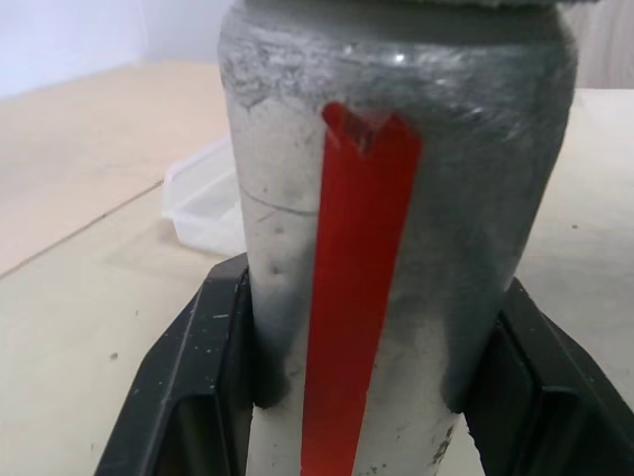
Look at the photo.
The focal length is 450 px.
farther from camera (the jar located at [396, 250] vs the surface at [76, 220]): surface at [76, 220]
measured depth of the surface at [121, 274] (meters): 0.242
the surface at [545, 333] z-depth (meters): 0.069
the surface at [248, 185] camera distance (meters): 0.061
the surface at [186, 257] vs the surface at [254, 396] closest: surface at [254, 396]
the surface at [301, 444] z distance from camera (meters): 0.079
